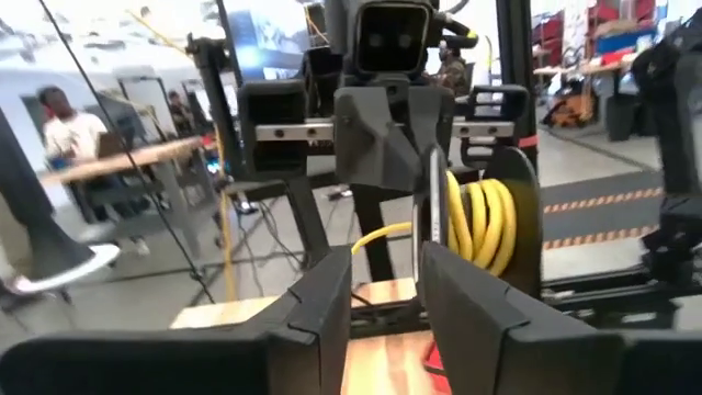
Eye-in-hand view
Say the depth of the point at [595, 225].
224.8 centimetres.
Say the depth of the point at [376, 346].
63.8 centimetres.
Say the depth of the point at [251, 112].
20.9 centimetres.
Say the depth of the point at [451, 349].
8.3 centimetres.
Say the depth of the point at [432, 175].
16.1 centimetres.
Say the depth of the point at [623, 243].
201.9 centimetres.
